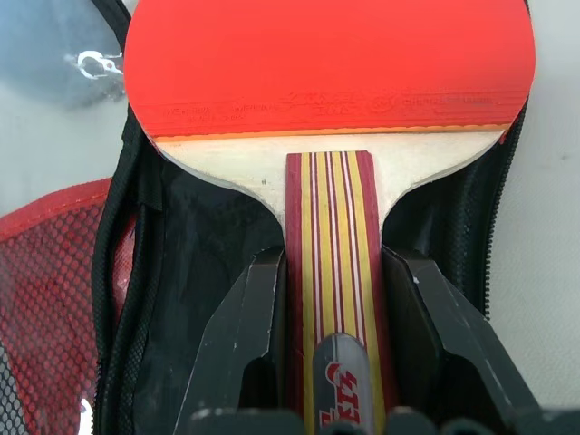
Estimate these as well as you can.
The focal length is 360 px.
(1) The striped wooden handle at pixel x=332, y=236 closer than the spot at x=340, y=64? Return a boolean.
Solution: True
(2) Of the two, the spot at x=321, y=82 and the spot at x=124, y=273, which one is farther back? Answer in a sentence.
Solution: The spot at x=124, y=273 is the more distant one.
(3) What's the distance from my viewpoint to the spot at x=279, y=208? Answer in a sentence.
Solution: It's about 9.7 cm away.
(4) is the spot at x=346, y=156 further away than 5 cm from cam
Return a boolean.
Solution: True
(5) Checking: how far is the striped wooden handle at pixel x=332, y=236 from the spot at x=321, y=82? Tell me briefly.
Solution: Approximately 5.3 cm.
